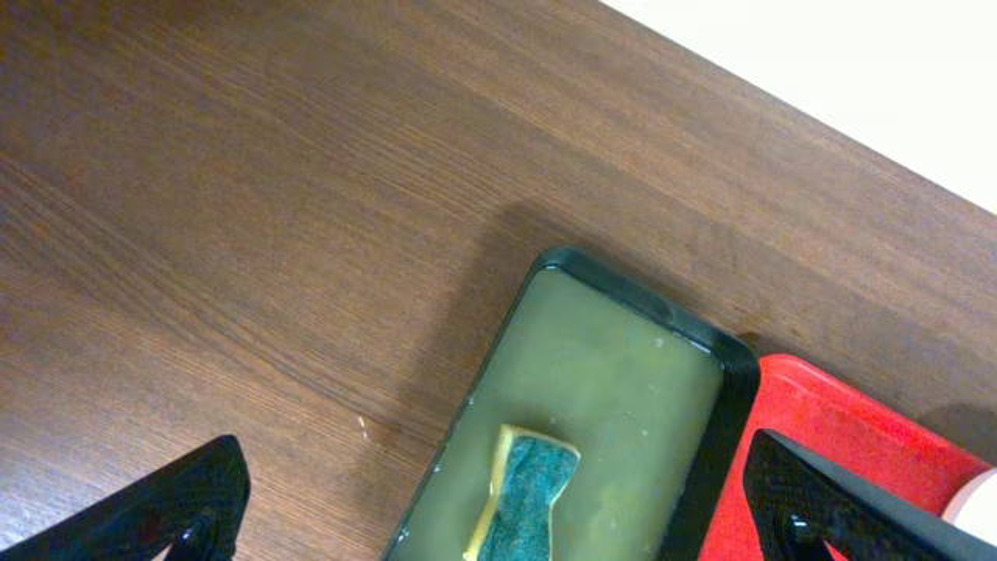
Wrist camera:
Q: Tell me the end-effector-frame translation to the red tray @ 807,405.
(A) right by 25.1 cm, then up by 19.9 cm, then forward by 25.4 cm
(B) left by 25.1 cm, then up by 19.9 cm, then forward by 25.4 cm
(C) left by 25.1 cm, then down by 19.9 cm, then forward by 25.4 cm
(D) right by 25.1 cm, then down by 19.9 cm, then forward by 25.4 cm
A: (D)
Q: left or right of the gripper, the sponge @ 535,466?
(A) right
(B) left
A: (A)
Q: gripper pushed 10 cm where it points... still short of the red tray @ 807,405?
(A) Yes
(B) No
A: (A)
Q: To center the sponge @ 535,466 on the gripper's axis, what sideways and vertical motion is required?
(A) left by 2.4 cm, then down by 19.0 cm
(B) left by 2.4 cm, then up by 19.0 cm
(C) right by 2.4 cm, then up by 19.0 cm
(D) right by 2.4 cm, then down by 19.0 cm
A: (D)
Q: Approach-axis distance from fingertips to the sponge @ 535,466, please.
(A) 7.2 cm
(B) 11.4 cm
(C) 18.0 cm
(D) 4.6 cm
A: (C)
